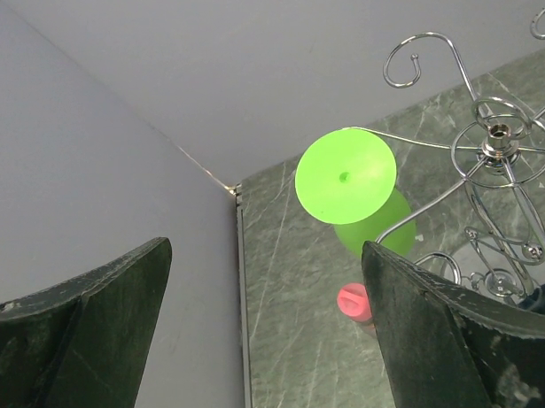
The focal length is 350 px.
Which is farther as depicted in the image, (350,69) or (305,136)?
(305,136)

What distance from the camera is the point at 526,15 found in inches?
21.72

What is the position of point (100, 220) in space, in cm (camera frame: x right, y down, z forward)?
(-23.1, 2.3, 46.2)

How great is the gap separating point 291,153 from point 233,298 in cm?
32.8

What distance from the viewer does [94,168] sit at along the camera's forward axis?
0.484 meters

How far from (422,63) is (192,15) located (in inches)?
15.47

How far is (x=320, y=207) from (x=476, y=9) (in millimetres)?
500

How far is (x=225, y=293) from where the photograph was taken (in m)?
0.664

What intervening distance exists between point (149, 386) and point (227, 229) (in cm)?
37.2

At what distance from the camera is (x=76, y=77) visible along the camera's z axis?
0.516 metres

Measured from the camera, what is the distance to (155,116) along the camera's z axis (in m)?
0.632

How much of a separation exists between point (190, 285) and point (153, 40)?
39.2 cm

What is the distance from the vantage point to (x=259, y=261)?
67.6 cm

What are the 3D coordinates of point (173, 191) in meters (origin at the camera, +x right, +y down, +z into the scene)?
(-0.182, -0.023, 0.633)

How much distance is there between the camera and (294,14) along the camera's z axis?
0.514m

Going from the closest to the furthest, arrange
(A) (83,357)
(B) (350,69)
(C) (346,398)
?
(A) (83,357) < (C) (346,398) < (B) (350,69)

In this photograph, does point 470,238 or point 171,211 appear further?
point 171,211

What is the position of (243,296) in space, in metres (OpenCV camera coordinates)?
(-0.056, 0.176, 0.662)

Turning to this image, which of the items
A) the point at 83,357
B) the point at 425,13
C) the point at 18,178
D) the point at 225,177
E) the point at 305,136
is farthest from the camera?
the point at 225,177

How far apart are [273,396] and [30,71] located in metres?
0.580

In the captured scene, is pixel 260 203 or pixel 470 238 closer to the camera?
pixel 470 238

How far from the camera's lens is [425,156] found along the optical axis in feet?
1.993

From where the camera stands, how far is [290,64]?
22.91 inches
